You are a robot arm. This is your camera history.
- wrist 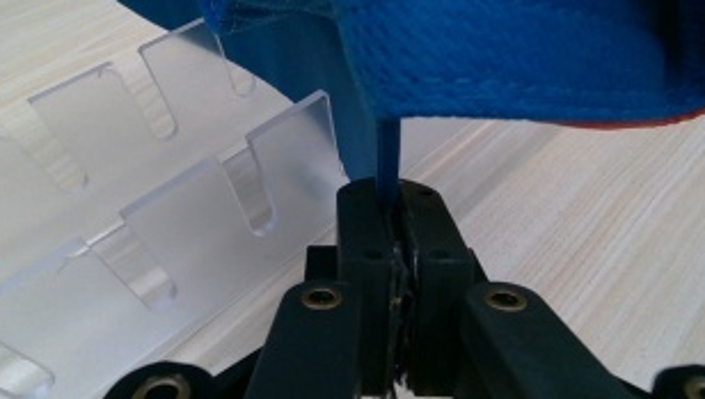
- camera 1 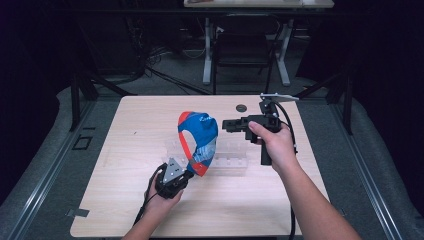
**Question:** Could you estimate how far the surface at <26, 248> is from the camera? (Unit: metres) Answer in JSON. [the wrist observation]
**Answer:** {"value_m": 0.188}

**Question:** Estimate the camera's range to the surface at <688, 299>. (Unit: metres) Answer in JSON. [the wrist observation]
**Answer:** {"value_m": 0.174}

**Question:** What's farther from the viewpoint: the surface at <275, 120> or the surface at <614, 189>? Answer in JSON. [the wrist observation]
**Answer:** {"value": "surface at <614, 189>"}

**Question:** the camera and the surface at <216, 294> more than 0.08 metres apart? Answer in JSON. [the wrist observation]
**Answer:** {"value": true}

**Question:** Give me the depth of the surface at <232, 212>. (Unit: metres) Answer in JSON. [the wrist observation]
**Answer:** {"value_m": 0.153}

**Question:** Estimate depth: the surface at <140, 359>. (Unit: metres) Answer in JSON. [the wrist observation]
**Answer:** {"value_m": 0.163}

